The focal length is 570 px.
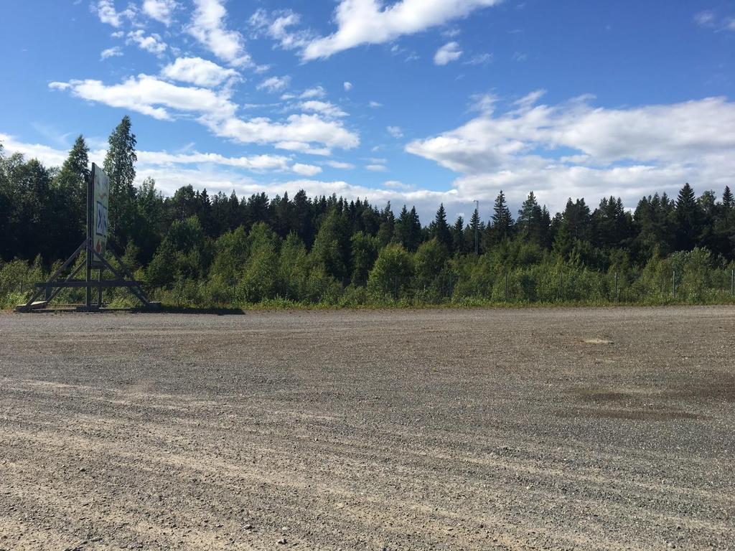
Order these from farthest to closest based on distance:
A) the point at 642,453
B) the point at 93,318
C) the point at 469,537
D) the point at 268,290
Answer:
the point at 268,290 > the point at 93,318 > the point at 642,453 > the point at 469,537

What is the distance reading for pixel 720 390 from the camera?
8.26 m

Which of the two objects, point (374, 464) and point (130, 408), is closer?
point (374, 464)

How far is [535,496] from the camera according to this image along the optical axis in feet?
14.4

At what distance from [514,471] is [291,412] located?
289 centimetres

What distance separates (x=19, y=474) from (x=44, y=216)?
2777 inches

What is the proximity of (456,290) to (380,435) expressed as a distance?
2087 cm

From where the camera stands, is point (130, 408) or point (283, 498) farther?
point (130, 408)

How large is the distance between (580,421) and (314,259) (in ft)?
200

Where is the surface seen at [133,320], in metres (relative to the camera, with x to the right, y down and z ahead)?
(-7.17, 1.38, 17.47)

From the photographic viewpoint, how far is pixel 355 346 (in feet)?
41.1

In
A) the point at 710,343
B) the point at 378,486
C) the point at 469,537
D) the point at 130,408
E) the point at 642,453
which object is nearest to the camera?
the point at 469,537

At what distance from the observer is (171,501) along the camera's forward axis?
4238 mm

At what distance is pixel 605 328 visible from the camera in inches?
638

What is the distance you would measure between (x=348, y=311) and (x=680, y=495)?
18356mm

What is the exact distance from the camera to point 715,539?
12.1 feet

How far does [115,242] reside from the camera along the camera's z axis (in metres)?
60.5

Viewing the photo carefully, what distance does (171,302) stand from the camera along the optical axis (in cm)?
2258

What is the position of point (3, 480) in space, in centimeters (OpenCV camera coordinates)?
(-295, 166, 461)

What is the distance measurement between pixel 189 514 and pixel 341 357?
23.1 ft

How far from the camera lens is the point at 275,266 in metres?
26.7

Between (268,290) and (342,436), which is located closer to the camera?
(342,436)

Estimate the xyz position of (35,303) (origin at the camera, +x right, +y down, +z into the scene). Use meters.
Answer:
(-11.72, 1.00, 20.09)
